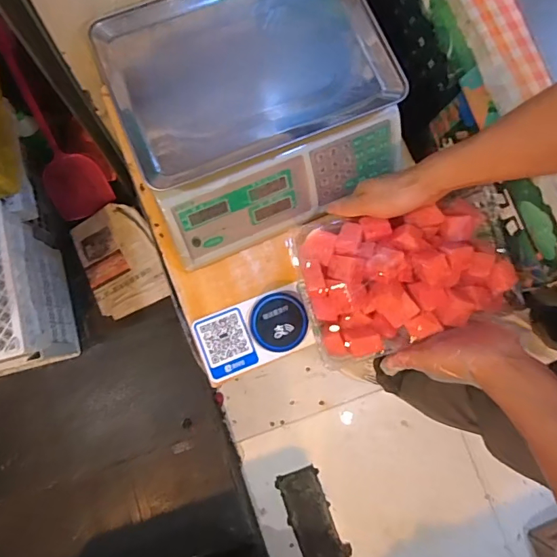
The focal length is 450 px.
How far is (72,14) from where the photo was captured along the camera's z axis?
0.50 metres

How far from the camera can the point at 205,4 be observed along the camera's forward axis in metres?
0.52

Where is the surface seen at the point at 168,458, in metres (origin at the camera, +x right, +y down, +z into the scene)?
(-0.278, 0.445, 1.121)

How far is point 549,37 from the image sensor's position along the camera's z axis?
20.90 inches

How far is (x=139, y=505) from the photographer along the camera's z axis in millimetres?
1108

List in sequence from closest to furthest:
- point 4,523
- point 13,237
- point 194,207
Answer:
point 194,207 → point 13,237 → point 4,523

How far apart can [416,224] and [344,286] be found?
12.0cm

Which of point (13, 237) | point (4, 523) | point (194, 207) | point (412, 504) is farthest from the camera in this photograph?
point (412, 504)

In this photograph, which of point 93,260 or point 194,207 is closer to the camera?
point 194,207

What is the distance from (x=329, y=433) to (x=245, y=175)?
92.8 cm

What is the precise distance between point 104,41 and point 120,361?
2.811 feet

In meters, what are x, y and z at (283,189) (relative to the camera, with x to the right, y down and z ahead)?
(0.004, -0.116, 0.571)

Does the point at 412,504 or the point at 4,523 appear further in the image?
the point at 412,504

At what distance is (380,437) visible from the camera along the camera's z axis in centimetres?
128.5

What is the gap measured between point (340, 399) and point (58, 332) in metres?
0.77

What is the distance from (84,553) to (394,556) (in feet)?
2.56

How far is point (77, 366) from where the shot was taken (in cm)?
113.4

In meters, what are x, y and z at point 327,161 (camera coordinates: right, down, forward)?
(0.060, -0.151, 0.570)

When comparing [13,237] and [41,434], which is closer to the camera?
[13,237]

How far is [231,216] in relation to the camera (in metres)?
0.56

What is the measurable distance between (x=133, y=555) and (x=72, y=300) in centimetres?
63.5

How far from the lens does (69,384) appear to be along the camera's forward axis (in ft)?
3.72

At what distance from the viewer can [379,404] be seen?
1.29 meters
